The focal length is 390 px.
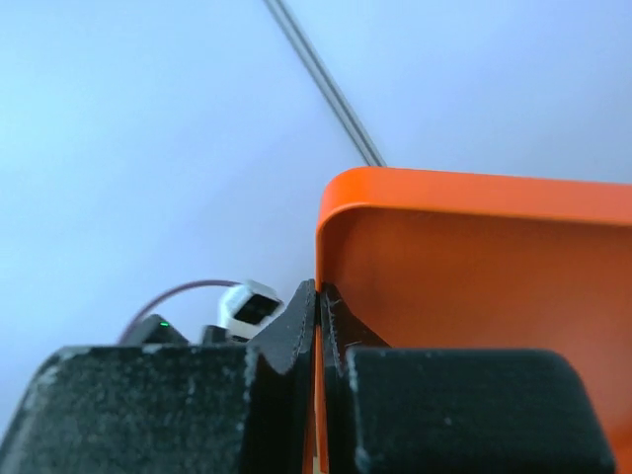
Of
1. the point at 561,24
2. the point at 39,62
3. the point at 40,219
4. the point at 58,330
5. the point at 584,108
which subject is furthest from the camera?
the point at 58,330

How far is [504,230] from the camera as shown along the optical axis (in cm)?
15.4

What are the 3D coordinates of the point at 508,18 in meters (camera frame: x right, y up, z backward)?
(0.220, 0.260, -0.447)

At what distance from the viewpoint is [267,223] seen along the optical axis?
0.86 metres

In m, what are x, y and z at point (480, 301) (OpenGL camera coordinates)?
(0.073, -0.028, -0.174)

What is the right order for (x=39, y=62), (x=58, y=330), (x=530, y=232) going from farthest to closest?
(x=58, y=330) → (x=39, y=62) → (x=530, y=232)

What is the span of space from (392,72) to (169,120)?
42.1cm

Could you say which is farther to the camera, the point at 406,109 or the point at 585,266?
the point at 406,109

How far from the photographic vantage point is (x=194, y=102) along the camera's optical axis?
2.421 ft

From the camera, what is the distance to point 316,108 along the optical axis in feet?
2.81

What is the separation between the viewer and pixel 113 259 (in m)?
0.73

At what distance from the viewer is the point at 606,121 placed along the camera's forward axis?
1.488 ft

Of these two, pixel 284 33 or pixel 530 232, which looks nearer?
pixel 530 232

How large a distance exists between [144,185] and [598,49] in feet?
2.35

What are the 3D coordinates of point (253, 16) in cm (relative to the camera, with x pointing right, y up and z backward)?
(-13.1, 43.9, -75.0)

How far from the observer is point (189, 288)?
0.81 m

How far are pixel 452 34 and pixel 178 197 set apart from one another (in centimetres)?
55.7

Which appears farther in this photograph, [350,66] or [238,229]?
[238,229]

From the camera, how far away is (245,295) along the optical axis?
42.8 centimetres

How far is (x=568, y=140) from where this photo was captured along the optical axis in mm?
510

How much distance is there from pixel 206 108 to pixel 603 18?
2.056ft

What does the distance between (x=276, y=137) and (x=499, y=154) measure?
1.453ft
